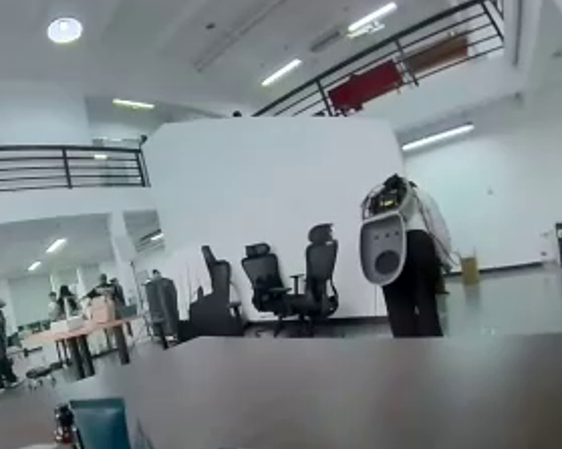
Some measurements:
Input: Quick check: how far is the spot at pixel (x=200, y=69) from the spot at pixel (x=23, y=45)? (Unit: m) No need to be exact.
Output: 3.9
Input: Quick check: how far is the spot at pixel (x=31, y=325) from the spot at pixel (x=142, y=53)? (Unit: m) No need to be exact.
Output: 6.0
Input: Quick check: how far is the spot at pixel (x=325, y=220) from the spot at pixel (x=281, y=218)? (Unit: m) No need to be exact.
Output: 0.6
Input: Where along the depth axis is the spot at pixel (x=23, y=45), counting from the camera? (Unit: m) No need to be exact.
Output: 3.6
